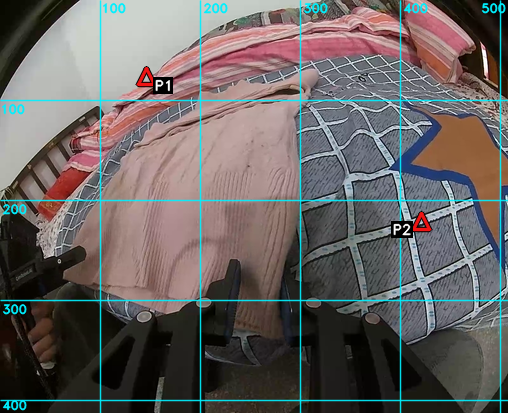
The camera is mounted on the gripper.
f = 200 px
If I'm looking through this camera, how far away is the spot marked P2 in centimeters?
8.8
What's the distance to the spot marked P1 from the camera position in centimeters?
71.6
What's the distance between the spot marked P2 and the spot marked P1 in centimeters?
119.5
